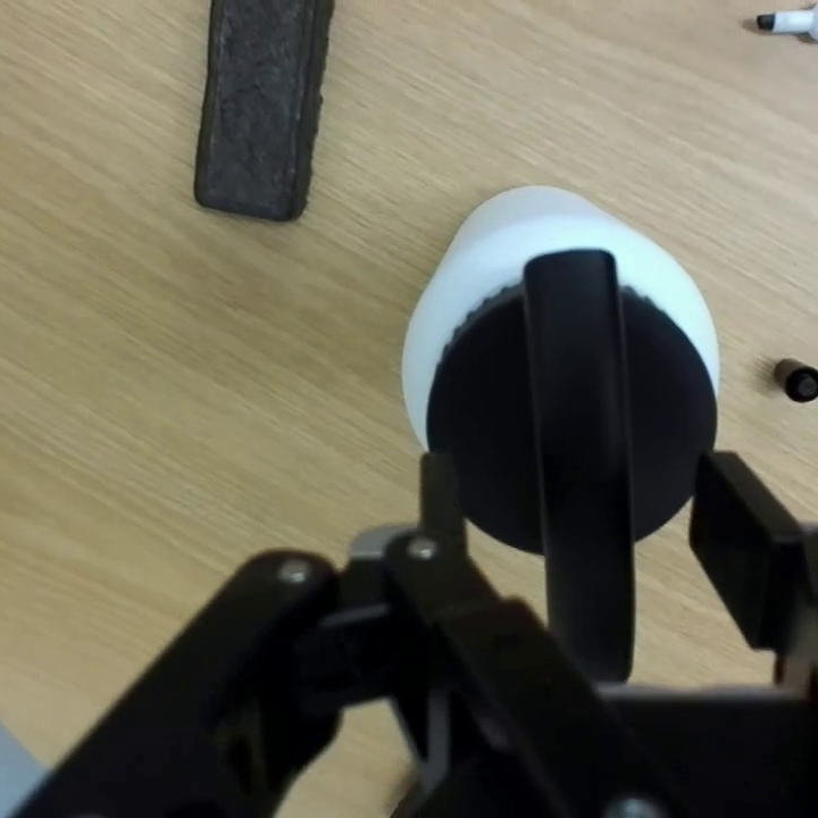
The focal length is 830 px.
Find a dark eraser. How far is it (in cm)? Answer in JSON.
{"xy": [252, 138], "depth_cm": 39.2}
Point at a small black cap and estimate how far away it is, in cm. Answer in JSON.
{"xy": [798, 378], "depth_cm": 40.1}
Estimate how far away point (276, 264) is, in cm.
43.3
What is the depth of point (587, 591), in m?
0.160
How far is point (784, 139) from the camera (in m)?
0.393
